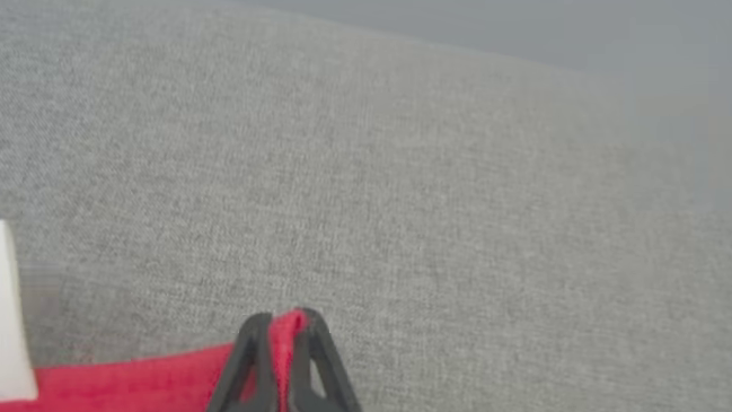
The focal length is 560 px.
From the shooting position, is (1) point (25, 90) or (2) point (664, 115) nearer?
(1) point (25, 90)

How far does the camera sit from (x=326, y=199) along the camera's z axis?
16.2cm

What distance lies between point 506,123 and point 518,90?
0.019 m

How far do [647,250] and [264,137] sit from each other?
0.118 metres

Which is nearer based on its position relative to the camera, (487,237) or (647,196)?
(487,237)

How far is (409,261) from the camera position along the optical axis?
155 millimetres

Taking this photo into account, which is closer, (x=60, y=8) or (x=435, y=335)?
(x=435, y=335)

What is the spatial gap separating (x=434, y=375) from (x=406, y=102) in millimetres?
95

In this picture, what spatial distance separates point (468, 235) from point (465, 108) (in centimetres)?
5.2

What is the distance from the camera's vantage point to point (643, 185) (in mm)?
194

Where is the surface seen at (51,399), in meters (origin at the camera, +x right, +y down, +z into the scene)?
(-0.069, 0.042, 0.109)

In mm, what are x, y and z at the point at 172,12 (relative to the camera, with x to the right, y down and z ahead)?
(-69, -68, 197)

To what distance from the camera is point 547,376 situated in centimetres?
14.4

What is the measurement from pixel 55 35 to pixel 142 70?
33mm

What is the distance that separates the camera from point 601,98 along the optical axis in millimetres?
217

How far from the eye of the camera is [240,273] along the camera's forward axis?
140 millimetres

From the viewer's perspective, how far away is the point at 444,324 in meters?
0.146

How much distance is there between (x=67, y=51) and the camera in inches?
6.85

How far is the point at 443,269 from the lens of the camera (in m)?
0.156

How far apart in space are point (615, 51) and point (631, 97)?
276mm

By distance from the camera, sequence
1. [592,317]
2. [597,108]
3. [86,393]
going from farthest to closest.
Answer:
[597,108] → [592,317] → [86,393]

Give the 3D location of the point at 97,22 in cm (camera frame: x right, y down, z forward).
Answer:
(-9.1, -6.3, 18.5)

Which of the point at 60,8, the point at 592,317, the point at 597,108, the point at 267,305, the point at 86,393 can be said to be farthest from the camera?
the point at 597,108
